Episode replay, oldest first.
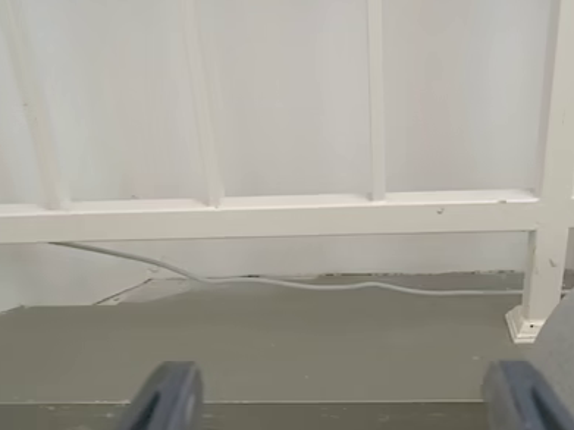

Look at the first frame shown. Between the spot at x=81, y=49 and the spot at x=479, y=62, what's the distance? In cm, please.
about 54.8 cm
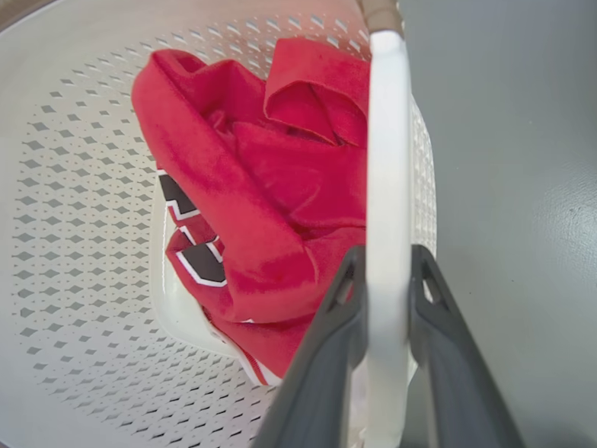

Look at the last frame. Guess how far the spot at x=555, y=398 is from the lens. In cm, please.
about 27.6 cm
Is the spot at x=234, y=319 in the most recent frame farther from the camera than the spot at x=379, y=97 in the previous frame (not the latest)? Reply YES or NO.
NO
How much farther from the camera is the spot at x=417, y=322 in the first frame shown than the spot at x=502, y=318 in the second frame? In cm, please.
62.6 cm
